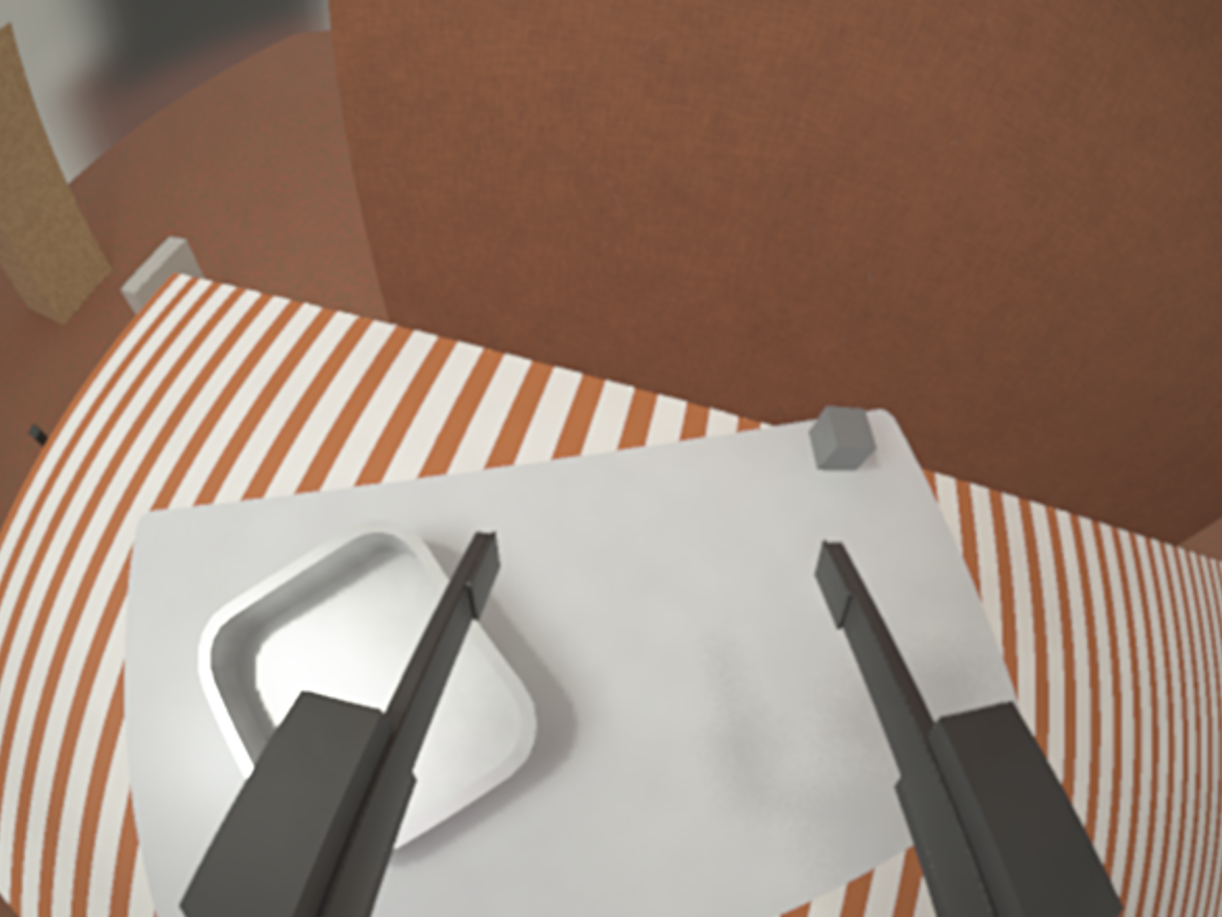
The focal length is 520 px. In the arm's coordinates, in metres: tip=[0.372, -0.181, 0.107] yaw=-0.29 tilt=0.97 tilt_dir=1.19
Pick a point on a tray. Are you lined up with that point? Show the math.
Tray: pixel (360, 653)
Where the gripper would land if lowered vertically: (602, 655)
Offset right in the image ≈ -0.113 m
Offset up in the image ≈ -0.017 m
Image right, in the arm's axes = (cos(yaw), sin(yaw)) = (cos(-0.29), sin(-0.29)) = (0.958, -0.286)
Image up, in the arm's axes = (-sin(yaw), cos(yaw)) = (0.286, 0.958)
Move = offset right × image right + offset up × image up = -0.113 × (0.958, -0.286) + (-0.017) × (0.286, 0.958) = (-0.113, 0.016) m
Goal = tip + move = (0.372, -0.181) + (-0.113, 0.016) = (0.259, -0.165) m
Distance to move = √((-0.113)² + 0.016²) = 0.114 m
Lined up (within 0.02 m)? 0.114 ≥ 0.02, so no
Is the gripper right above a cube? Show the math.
Cube: pixel (842, 439)
Where the gripper would land if lowered vertically: (602, 655)
Offset right in the image ≈ 0.127 m
Offset up in the image ≈ 0.117 m
Image right, in the arm's axes = (cos(yaw), sin(yaw)) = (cos(-0.29), sin(-0.29)) = (0.958, -0.286)
Image up, in the arm's axes = (-sin(yaw), cos(yaw)) = (0.286, 0.958)
Move = offset right × image right + offset up × image up = 0.127 × (0.958, -0.286) + 0.117 × (0.286, 0.958) = (0.155, 0.076) m
Goal = tip + move = (0.372, -0.181) + (0.155, 0.076) = (0.527, -0.105) m
Distance to move = √(0.155² + 0.076²) = 0.173 m
Lined up (within 0.02 m)? 0.173 ≥ 0.02, so no
